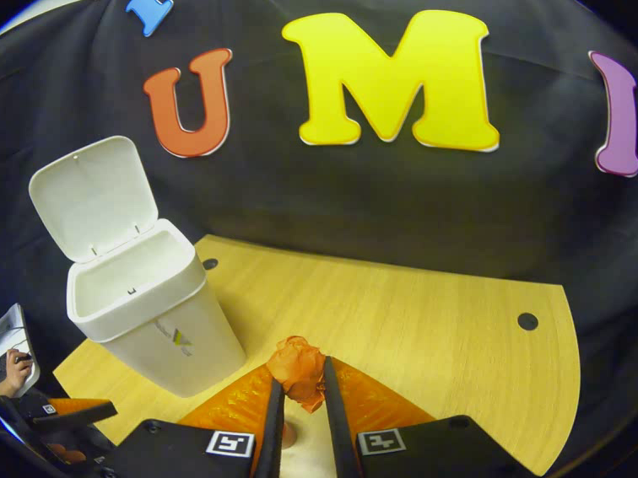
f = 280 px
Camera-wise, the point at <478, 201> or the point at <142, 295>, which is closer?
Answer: Looks like the point at <142, 295>.
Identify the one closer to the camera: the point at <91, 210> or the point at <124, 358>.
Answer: the point at <124, 358>
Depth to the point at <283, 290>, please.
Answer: It's roughly 64.6 cm from the lens.
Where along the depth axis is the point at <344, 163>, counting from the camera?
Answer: Roughly 52.2 cm from the viewpoint.
